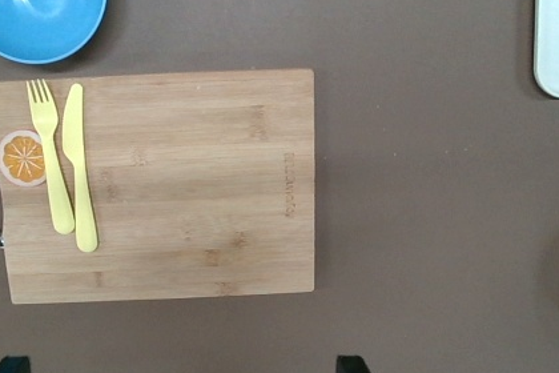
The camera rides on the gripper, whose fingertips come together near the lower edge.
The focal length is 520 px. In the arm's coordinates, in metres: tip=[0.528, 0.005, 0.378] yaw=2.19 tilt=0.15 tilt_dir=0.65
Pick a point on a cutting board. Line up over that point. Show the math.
Cutting board: at (200, 159)
Going straight down, the gripper lands at: (205, 148)
Error right in the image ≈ -0.005 m
Error up in the image ≈ -0.010 m
Image right, in the arm's axes = (cos(yaw), sin(yaw)) = (cos(2.19), sin(2.19)) = (-0.580, 0.814)
Image up, in the arm's axes = (-sin(yaw), cos(yaw)) = (-0.814, -0.580)
Move = error right * image right + error up * image up = -0.005 * (-0.580, 0.814) + (-0.010) * (-0.814, -0.580) = (0.011, 0.002) m
Target = tip + move = (0.528, 0.005) + (0.011, 0.002) = (0.539, 0.007) m
Distance to move = sqrt(0.011^2 + 0.002^2) = 0.011 m
Lined up to begin with (within 0.02 m)? 0.011 < 0.02, so yes
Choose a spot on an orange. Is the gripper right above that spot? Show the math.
Orange: at (19, 152)
Going straight down, the gripper lands at: (205, 148)
Error right in the image ≈ -0.186 m
Error up in the image ≈ 0.000 m
Image right, in the arm's axes = (cos(yaw), sin(yaw)) = (cos(2.19), sin(2.19)) = (-0.580, 0.814)
Image up, in the arm's axes = (-sin(yaw), cos(yaw)) = (-0.814, -0.580)
Move = error right * image right + error up * image up = -0.186 * (-0.580, 0.814) + 0.000 * (-0.814, -0.580) = (0.108, -0.151) m
Target = tip + move = (0.528, 0.005) + (0.108, -0.151) = (0.636, -0.146) m
Distance to move = sqrt(0.108^2 + (-0.151)^2) = 0.186 m
Lined up (within 0.02 m)? 0.186 >= 0.02, so no
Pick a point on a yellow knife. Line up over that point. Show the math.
Yellow knife: at (72, 119)
Going straight down, the gripper lands at: (205, 148)
Error right in the image ≈ -0.130 m
Error up in the image ≈ 0.033 m
Image right, in the arm's axes = (cos(yaw), sin(yaw)) = (cos(2.19), sin(2.19)) = (-0.580, 0.814)
Image up, in the arm's axes = (-sin(yaw), cos(yaw)) = (-0.814, -0.580)
Move = error right * image right + error up * image up = -0.130 * (-0.580, 0.814) + 0.033 * (-0.814, -0.580) = (0.049, -0.125) m
Target = tip + move = (0.528, 0.005) + (0.049, -0.125) = (0.577, -0.120) m
Distance to move = sqrt(0.049^2 + (-0.125)^2) = 0.134 m
Lined up to begin with (within 0.02 m)? 0.134 >= 0.02, so no
